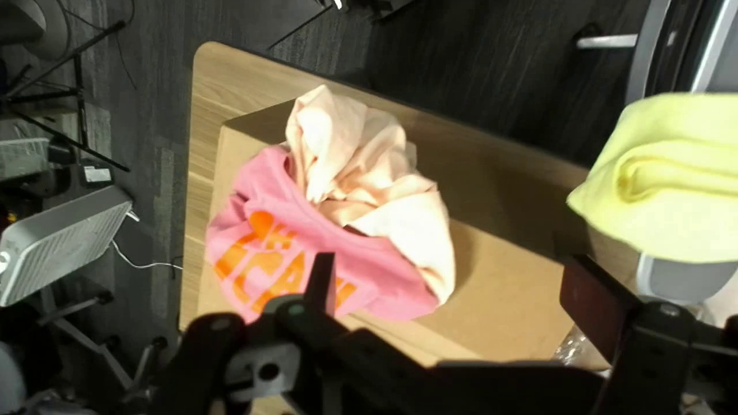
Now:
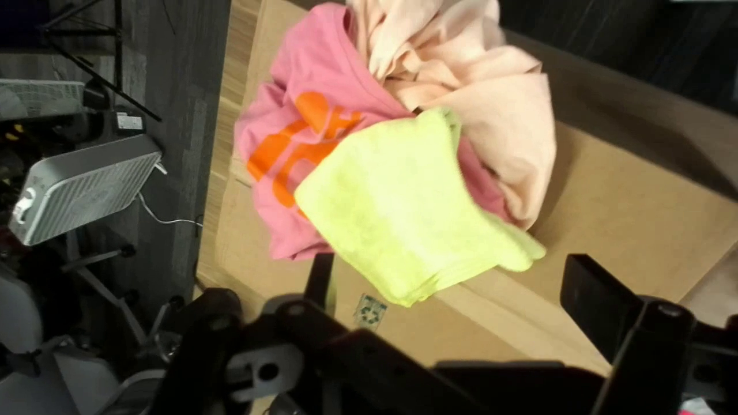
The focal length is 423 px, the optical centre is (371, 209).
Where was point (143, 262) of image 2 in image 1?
[122, 307]
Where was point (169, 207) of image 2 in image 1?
[144, 252]
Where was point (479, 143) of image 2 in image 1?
[398, 244]
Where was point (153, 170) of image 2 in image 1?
[125, 219]
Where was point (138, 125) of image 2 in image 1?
[106, 177]
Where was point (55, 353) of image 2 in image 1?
[39, 409]
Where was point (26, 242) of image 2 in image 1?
[2, 303]
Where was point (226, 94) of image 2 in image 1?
[195, 168]
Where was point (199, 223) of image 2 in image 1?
[176, 266]
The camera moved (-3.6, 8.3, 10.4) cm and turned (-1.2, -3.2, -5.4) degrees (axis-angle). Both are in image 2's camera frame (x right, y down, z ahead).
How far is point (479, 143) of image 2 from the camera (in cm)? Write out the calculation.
In image 1: (398, 244)
Lens distortion: small
Without the rotation = (398, 244) rotated by (1.2, 3.2, 5.4) degrees = (419, 239)
Shift in y = 239 − 143 = 96 px
Pixels from centre = 239 − 209 = 30 px
Depth = (focal length × move down − pixels from centre × move ahead) ÷ shift = (423 × 8.3 − 30 × 10.4) ÷ 96 = (3510.9 − 312) ÷ 96 = 3198.9 ÷ 96 = 33.3 cm
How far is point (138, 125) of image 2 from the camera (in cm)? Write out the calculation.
In image 1: (106, 177)
Lens distortion: small
Without the rotation = (106, 177) rotated by (1.2, 3.2, 5.4) degrees = (142, 146)
Shift in y = 146 − 125 = 21 px
Pixels from centre = 146 − 209 = -63 px
Depth = (focal length × move down − pixels from centre × move ahead) ÷ shift = (423 × 8.3 − (-63) × 10.4) ÷ 21 = (3510.9 − (-655.2)) ÷ 21 = 4166.1 ÷ 21 = 198.4 cm
